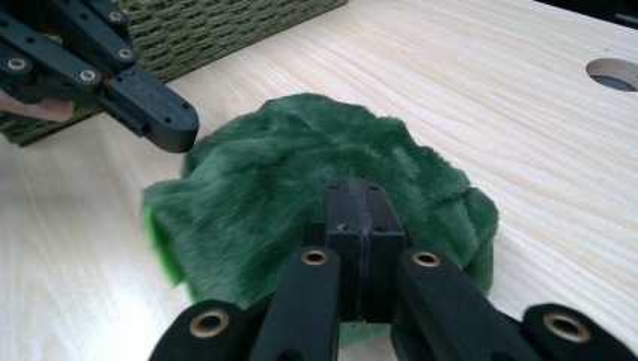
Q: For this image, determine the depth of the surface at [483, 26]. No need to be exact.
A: about 14in
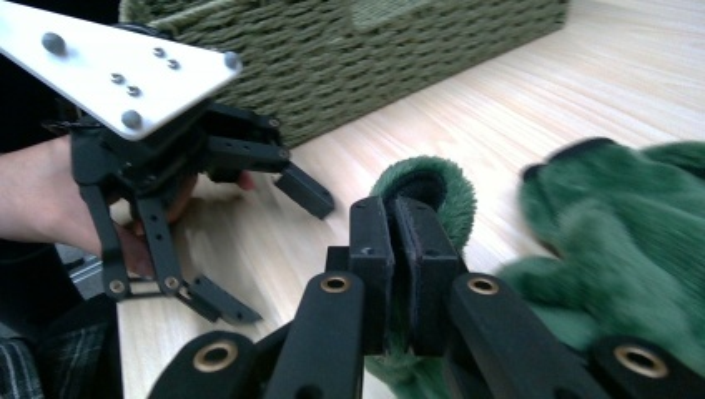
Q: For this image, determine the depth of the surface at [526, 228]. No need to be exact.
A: about 8in
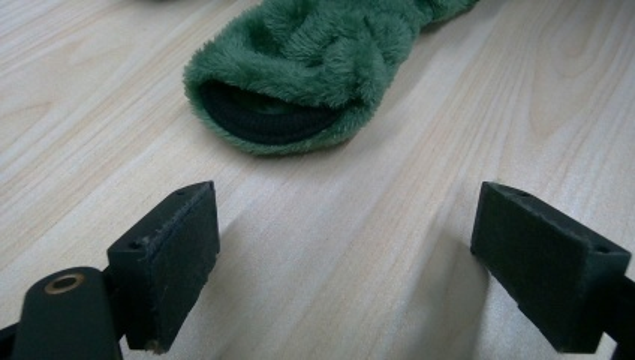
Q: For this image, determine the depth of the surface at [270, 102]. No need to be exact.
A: about 5in
